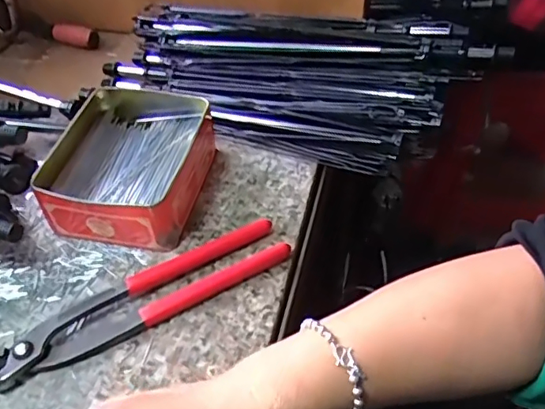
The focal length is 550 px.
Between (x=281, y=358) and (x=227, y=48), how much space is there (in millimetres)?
323

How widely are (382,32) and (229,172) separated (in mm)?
187

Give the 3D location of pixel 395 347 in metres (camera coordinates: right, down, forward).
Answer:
(0.062, 0.072, 0.278)

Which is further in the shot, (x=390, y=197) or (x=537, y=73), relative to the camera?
(x=390, y=197)

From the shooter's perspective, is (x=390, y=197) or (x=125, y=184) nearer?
(x=125, y=184)

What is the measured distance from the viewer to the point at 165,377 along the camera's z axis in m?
0.32

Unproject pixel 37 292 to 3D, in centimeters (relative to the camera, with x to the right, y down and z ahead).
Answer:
(-15.7, 5.9, 36.6)

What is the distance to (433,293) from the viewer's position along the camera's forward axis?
0.972 ft

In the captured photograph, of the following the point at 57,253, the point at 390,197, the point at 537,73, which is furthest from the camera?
the point at 390,197

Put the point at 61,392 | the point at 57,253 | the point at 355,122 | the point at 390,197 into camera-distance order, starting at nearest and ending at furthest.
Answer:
1. the point at 61,392
2. the point at 57,253
3. the point at 355,122
4. the point at 390,197

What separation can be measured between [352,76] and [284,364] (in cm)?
28.4

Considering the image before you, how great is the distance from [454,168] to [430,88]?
105.6 centimetres

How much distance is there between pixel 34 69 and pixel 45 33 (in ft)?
0.21

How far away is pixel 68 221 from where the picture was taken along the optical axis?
38.5 cm

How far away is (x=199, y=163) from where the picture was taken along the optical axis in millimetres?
419

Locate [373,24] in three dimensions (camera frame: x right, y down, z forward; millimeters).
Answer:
(89, -160, 488)

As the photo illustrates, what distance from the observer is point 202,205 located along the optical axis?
0.41 metres

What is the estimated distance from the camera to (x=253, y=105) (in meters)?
0.47

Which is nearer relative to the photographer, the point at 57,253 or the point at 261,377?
the point at 261,377

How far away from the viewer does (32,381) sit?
0.33m

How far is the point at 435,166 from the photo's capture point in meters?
1.44

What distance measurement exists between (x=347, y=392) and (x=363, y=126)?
0.23 metres

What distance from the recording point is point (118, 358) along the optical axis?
0.33 meters
